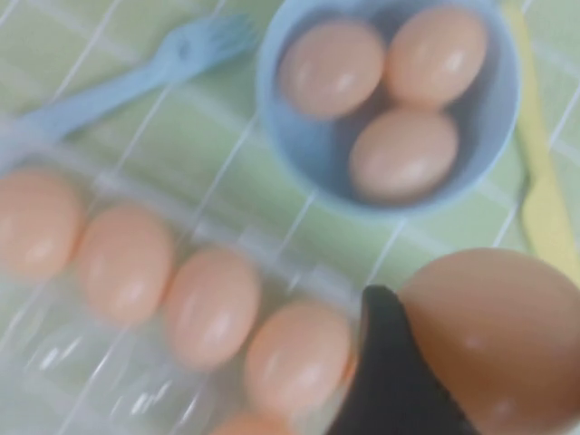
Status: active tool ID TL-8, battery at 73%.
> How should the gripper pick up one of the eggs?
Close on it slowly with a light, even grip, since the shell could crack if squeezed.
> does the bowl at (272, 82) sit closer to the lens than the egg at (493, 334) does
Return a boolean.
false
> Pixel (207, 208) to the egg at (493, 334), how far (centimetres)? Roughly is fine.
21 cm
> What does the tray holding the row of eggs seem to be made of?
It seems to be made of clear, thin plastic.
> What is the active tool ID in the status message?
The active tool ID is TL-8.
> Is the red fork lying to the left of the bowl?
There is a fork to the left of the bowl, but it is light blue, not red.
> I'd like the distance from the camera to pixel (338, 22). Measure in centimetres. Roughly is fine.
27 cm
